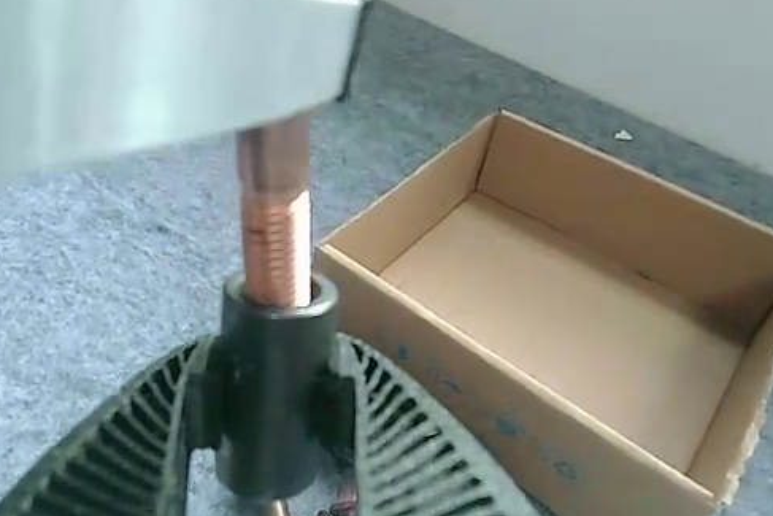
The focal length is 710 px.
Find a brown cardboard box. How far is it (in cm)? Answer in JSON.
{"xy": [599, 316], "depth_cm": 33.1}
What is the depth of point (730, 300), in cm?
33.0
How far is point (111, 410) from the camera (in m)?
0.099
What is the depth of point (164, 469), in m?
0.090
